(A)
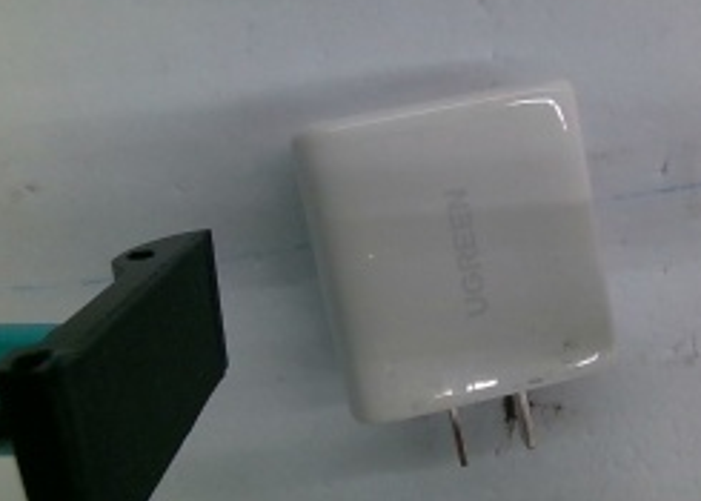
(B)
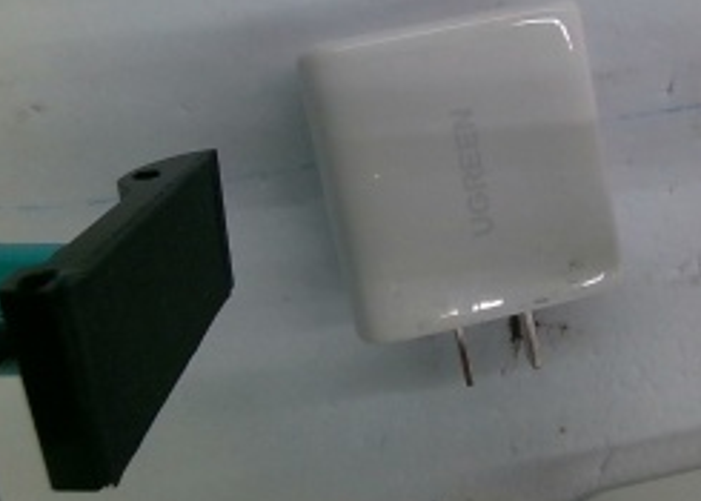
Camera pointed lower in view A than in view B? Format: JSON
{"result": "no"}
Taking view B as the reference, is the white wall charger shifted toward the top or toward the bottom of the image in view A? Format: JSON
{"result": "toward the bottom"}
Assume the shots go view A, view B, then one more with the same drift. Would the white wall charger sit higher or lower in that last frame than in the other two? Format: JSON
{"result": "higher"}
